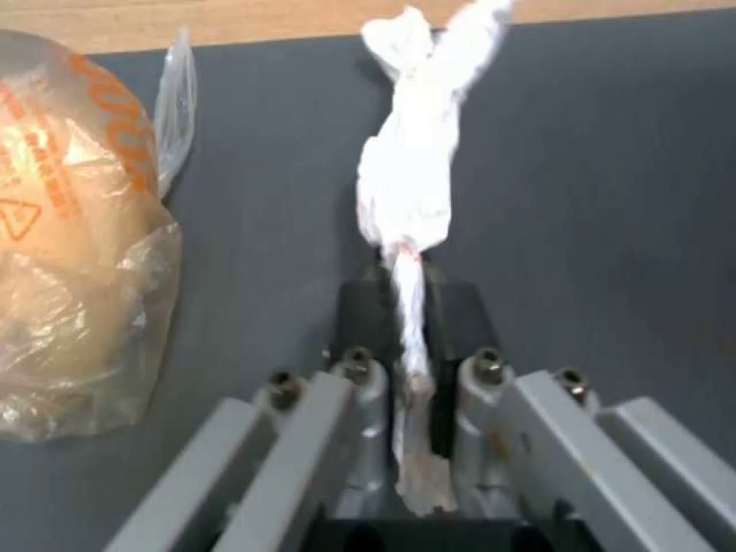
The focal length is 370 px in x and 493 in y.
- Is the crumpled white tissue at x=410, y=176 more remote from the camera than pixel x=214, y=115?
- No
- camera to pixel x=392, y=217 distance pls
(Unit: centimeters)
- About 12.9 cm
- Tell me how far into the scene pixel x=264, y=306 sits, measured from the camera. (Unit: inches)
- About 5.3 in
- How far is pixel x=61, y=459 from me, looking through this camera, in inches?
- About 4.4 in
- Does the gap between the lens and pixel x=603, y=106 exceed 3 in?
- Yes
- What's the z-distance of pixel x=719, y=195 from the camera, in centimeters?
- About 15.5 cm
